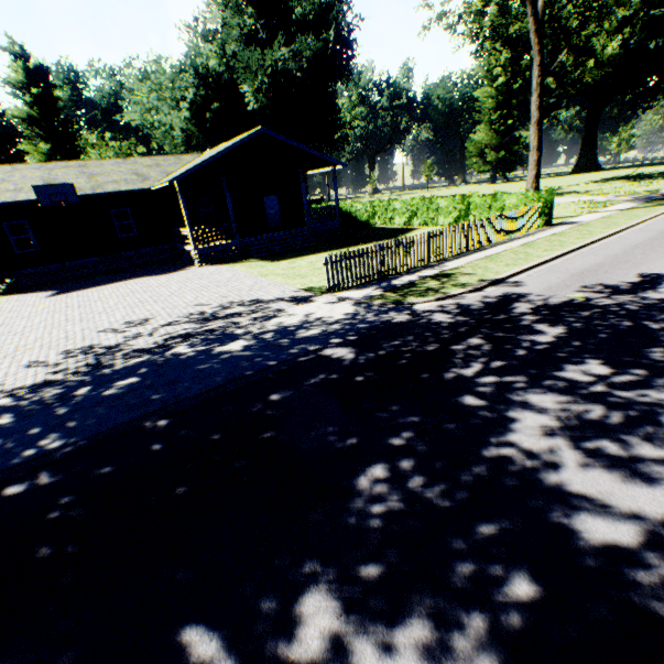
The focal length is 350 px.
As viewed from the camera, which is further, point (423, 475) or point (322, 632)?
point (423, 475)

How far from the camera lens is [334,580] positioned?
3.25m

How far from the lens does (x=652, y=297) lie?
8544 mm

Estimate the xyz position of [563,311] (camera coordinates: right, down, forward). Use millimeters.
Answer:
(5549, -499, 8438)

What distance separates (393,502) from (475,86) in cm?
9909

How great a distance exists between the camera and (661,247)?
12.7 m

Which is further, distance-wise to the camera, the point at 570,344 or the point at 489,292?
the point at 489,292

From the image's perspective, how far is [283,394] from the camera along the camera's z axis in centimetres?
637

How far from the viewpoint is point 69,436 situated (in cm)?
590

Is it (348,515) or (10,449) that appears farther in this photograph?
(10,449)

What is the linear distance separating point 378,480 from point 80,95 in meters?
109

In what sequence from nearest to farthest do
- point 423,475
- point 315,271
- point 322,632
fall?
point 322,632
point 423,475
point 315,271

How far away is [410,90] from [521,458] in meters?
95.6

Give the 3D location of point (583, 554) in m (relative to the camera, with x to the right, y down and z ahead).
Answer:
(2.32, 2.06, 3.20)

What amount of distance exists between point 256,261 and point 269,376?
13.9m

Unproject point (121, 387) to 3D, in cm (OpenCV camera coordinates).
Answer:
(-434, 114, 728)

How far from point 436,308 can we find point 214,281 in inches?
421

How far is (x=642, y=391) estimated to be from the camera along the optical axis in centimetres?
528

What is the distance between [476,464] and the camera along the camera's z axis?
4.35 metres

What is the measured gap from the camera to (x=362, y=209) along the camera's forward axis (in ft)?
95.3

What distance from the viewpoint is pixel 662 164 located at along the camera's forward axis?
64.8 metres

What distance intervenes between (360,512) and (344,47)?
41.2 m

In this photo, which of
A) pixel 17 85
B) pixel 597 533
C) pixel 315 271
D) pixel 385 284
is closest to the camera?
pixel 597 533
